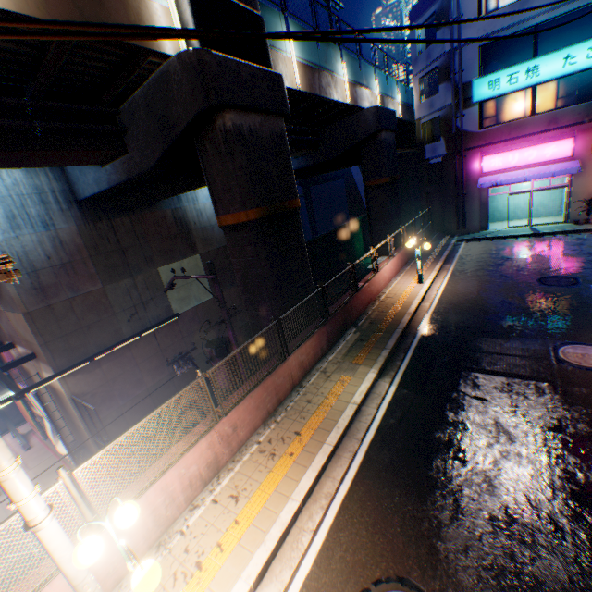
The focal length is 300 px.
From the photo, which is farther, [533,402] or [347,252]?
[347,252]

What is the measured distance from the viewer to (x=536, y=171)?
18688 mm

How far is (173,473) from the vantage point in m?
5.50

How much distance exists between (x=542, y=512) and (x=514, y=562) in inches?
39.5

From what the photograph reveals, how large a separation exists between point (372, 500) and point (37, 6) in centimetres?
1116

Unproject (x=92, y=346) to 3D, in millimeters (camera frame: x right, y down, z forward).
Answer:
(-9764, 2424, 14234)

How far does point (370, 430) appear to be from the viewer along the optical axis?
6918mm

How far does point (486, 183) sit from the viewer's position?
19875 mm

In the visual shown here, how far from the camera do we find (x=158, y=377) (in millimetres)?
16969

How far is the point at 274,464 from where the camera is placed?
6.32 meters

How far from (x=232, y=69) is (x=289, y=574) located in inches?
456

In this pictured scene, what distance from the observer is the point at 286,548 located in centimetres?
495

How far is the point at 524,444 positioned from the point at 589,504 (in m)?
1.22

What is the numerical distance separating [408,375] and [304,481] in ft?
14.1

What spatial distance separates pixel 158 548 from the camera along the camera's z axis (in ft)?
16.9

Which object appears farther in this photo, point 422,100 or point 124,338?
point 422,100

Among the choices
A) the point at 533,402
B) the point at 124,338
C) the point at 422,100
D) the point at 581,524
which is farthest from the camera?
the point at 422,100

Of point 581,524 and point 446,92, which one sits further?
point 446,92

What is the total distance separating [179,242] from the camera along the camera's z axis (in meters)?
17.9

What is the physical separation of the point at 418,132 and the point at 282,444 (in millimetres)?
25306

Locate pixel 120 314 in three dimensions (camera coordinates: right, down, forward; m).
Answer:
(-9.02, 0.98, 15.23)

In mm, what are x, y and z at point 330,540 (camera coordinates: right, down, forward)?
(578, 4075, 4930)

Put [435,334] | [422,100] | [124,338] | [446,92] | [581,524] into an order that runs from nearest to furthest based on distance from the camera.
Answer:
[581,524]
[435,334]
[124,338]
[446,92]
[422,100]
